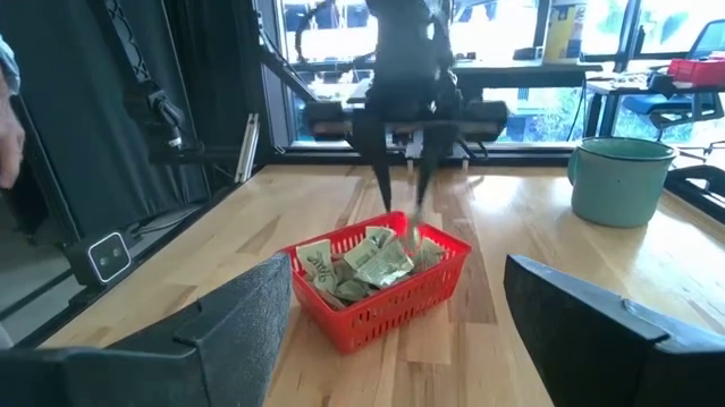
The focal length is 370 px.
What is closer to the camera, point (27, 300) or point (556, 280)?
point (556, 280)

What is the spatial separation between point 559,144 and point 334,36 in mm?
2632

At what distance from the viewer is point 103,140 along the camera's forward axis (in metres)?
2.123

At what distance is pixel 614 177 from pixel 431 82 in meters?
0.307

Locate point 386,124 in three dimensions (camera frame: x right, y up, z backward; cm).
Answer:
(2.1, 7.0, -32.9)

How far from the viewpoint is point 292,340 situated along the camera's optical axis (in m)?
0.319

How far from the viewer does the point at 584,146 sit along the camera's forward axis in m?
0.506

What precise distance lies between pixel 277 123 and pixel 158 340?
739mm

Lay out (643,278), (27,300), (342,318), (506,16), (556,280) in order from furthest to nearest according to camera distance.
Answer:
(506,16) → (27,300) → (643,278) → (342,318) → (556,280)

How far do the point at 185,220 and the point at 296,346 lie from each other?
0.319m

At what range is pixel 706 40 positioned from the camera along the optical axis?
271.0 cm

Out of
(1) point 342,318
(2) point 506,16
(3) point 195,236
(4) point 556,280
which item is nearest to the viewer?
(4) point 556,280

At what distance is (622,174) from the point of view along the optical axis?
445mm

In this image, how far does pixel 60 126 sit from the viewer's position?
1971 mm

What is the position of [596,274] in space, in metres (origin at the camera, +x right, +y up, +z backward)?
(0.248, -0.076, -0.386)

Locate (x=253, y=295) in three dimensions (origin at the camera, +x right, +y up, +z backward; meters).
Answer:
(-0.023, -0.020, -0.080)

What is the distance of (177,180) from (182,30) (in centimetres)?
93.1

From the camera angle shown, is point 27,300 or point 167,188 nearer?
point 27,300

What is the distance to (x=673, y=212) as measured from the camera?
0.508 metres

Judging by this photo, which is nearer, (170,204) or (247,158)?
(247,158)

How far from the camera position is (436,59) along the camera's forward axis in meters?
0.285

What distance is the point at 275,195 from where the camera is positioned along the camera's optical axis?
0.623 meters

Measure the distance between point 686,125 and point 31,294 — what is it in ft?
13.724
